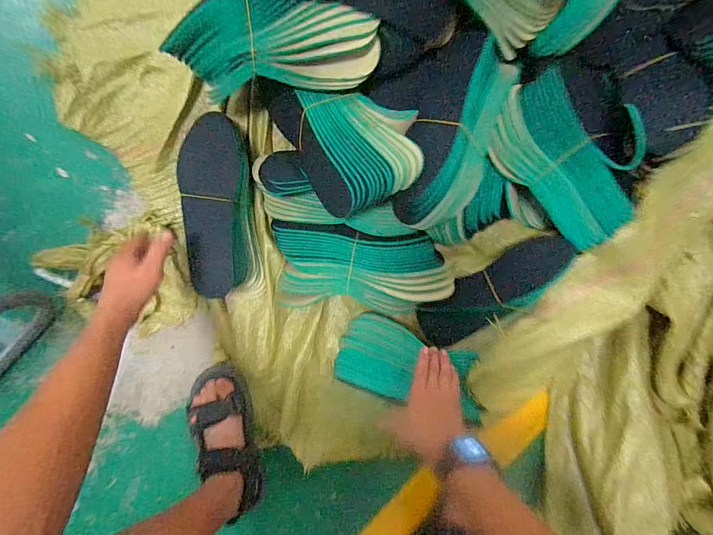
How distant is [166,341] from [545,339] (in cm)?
67.3

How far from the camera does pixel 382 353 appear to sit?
25.22 inches

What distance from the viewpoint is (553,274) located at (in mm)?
590

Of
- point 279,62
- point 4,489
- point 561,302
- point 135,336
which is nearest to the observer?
point 4,489

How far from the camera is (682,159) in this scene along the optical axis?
0.528 m

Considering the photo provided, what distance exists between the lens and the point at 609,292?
57.2 cm

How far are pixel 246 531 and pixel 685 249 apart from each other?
96.1 cm

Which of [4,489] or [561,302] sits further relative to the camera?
[561,302]

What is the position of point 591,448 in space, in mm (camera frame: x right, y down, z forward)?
(424, 327, 646)

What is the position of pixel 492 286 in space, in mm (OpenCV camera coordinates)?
(238, 33, 628)

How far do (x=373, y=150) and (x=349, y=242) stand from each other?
156 mm

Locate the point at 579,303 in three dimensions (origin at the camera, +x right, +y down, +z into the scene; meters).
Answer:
(0.362, 0.058, 0.582)

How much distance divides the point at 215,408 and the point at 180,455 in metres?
0.161

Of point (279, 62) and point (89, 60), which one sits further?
point (89, 60)

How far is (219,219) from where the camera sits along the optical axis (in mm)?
560

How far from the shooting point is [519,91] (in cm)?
54.4

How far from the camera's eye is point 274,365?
2.216ft

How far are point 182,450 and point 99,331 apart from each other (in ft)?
1.524

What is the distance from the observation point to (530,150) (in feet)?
1.778

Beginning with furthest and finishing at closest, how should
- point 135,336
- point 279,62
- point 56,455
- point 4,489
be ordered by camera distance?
point 135,336, point 279,62, point 56,455, point 4,489

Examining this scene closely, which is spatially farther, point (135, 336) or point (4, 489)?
point (135, 336)

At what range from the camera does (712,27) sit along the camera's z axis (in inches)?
17.93

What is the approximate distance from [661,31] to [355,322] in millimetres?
617
